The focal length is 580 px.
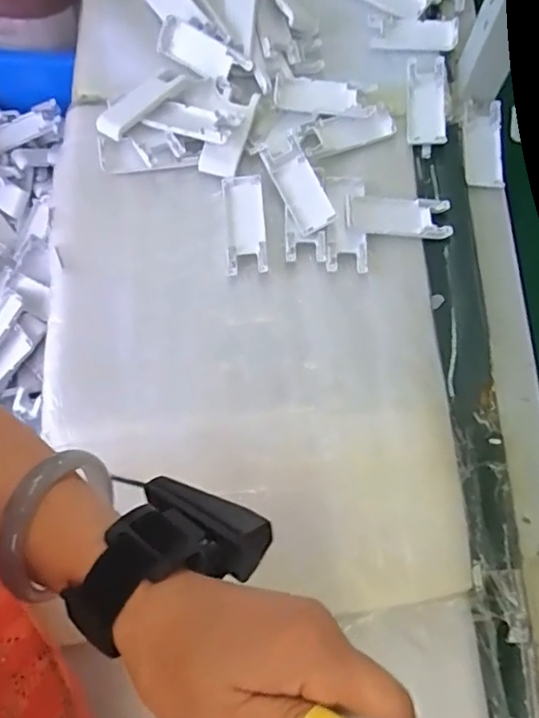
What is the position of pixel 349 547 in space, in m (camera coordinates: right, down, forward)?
(0.067, 0.156, 0.479)

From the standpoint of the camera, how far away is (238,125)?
581mm

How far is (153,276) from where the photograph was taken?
549 mm

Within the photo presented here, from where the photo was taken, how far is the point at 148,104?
23.25 inches

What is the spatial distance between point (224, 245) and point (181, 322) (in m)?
0.087

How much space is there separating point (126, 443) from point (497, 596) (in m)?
0.331

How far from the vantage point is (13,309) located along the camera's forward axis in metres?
0.666

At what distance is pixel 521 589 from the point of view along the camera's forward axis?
473 millimetres

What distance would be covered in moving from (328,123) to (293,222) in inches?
5.12

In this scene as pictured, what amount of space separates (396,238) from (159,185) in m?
0.244

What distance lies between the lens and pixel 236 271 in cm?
54.9

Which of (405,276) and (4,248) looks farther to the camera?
(4,248)

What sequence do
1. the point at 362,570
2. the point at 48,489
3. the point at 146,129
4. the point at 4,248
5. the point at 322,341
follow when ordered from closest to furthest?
the point at 48,489 < the point at 362,570 < the point at 322,341 < the point at 146,129 < the point at 4,248

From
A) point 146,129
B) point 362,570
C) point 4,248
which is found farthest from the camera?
point 4,248

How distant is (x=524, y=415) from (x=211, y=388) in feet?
0.945

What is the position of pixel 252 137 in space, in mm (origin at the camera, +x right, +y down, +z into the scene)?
(-18, -237, 616)

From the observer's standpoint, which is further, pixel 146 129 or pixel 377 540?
pixel 146 129

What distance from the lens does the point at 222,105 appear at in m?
0.605

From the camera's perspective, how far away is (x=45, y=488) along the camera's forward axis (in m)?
0.270

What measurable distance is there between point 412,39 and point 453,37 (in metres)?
0.047

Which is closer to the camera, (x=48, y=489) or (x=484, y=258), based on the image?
(x=48, y=489)

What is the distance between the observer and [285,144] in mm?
580

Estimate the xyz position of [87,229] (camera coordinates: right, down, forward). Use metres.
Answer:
(-0.177, -0.126, 0.561)
